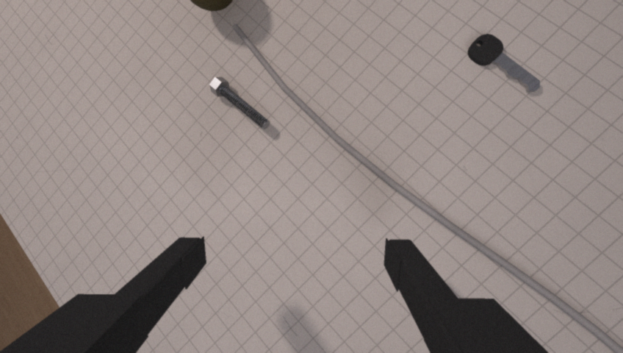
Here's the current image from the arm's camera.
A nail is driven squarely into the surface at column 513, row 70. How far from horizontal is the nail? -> 90 deg
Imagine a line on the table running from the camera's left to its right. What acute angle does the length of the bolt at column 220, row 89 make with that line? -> 40 deg
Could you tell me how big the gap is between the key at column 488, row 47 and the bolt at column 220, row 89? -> 14 centimeters
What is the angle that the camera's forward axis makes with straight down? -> 12 deg
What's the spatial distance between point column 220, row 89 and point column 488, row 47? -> 19 centimeters
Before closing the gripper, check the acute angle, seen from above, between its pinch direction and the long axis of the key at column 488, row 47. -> 46 deg
